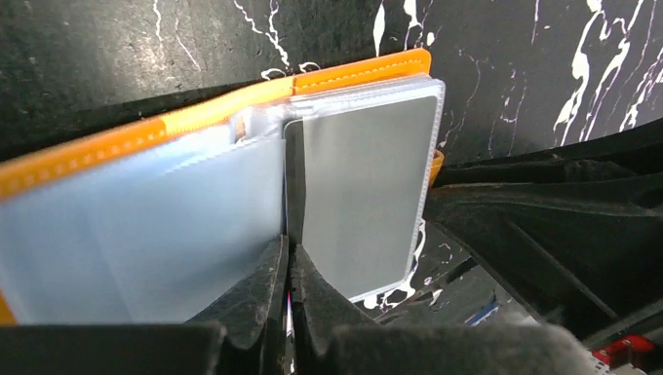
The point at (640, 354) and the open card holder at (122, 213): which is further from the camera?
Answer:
Of the pair the point at (640, 354) and the open card holder at (122, 213), the one farther out is the point at (640, 354).
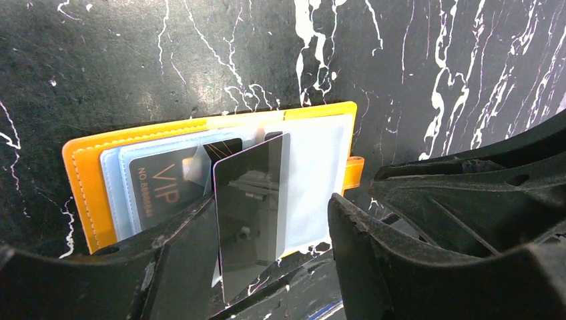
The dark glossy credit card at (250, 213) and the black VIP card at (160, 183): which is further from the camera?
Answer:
Of the pair the dark glossy credit card at (250, 213) and the black VIP card at (160, 183), the one farther out is the dark glossy credit card.
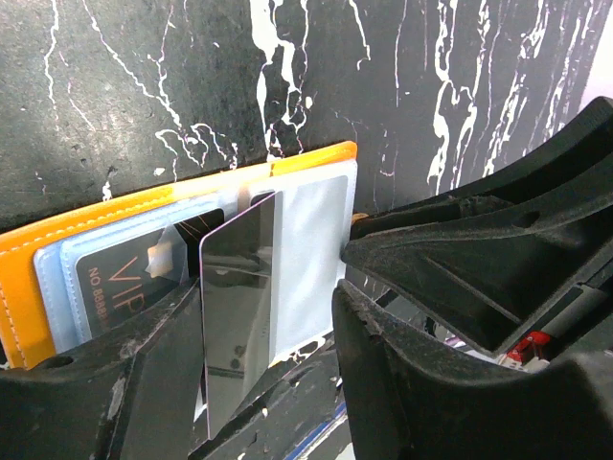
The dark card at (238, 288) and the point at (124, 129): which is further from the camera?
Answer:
Of the pair the dark card at (238, 288) and the point at (124, 129), the one farther out is the dark card at (238, 288).
